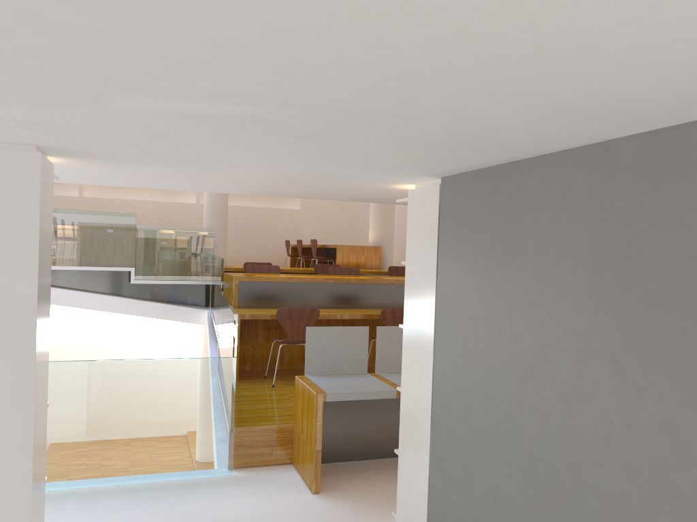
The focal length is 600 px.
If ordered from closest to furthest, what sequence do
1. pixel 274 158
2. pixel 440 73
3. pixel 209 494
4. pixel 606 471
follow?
pixel 440 73
pixel 606 471
pixel 274 158
pixel 209 494

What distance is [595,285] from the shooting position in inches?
70.7

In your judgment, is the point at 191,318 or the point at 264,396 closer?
the point at 264,396

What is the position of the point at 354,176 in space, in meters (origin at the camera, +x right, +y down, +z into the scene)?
(0.03, -0.40, 2.83)

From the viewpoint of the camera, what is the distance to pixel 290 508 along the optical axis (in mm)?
3425

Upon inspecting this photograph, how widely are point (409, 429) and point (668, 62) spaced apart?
228 cm

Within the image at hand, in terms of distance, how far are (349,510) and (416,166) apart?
2.08m

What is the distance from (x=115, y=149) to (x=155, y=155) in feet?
0.57

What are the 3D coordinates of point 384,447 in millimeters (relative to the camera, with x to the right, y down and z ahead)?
(255, 1332, 4303)

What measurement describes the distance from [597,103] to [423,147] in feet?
2.35

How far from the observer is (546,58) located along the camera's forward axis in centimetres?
106

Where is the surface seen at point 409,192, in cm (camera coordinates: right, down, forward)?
(31, -35, 308)

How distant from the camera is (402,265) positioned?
1331cm

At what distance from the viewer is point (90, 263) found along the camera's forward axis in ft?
27.0

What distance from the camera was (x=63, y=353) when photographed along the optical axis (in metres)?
11.6

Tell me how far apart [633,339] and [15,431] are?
83.9 inches

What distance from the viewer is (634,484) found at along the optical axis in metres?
1.63

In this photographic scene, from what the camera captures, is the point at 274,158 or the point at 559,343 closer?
the point at 559,343

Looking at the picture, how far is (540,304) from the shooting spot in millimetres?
2041

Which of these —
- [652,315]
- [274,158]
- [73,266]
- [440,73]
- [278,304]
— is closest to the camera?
[440,73]

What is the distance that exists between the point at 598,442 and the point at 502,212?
35.0 inches

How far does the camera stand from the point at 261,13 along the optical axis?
908 millimetres
